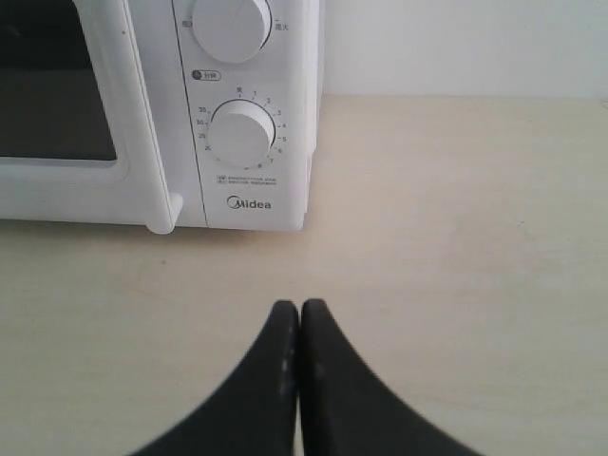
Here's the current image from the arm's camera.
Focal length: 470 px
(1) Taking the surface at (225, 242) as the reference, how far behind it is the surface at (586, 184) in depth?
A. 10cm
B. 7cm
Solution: B
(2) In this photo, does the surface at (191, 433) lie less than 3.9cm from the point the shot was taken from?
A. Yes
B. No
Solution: B
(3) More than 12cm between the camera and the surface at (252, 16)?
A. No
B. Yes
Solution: B
